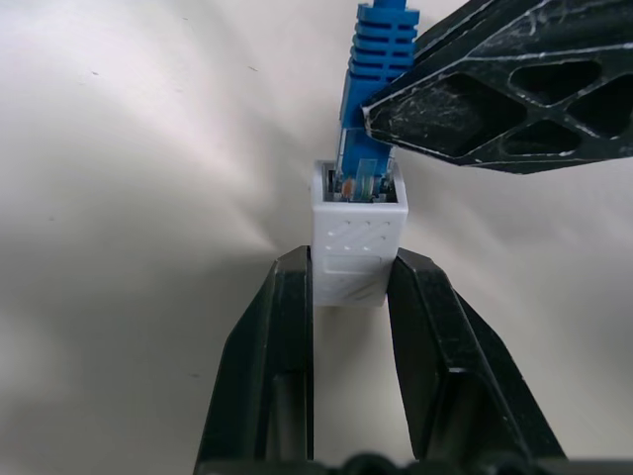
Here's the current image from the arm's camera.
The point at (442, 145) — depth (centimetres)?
I'd say 7.5 cm.
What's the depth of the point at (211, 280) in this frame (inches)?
That's 3.9 in.
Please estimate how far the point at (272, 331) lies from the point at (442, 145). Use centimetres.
~4.7 cm
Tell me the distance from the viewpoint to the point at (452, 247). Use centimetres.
That's 11.9 cm.
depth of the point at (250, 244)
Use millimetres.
Maybe 107 mm.
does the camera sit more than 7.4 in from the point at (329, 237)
no
